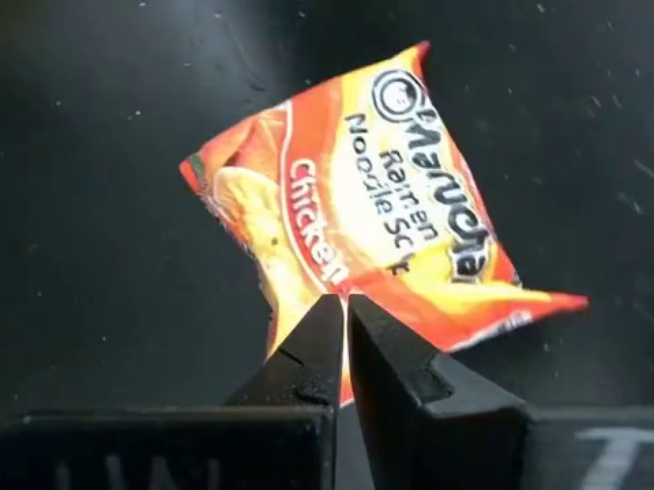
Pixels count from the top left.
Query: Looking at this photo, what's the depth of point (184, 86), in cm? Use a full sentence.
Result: Point (184, 86) lies at roughly 21.5 centimetres from the camera.
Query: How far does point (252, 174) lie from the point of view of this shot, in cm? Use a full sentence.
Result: From the viewpoint of this photo, point (252, 174) is 15.6 centimetres away.
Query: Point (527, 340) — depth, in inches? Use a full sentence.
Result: Point (527, 340) is at a depth of 6.9 inches.
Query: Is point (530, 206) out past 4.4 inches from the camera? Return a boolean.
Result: True
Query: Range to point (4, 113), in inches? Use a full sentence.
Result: Along the camera's viewing axis, point (4, 113) is 9.3 inches out.
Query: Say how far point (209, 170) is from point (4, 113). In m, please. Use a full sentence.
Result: The distance of point (209, 170) from point (4, 113) is about 0.159 metres.
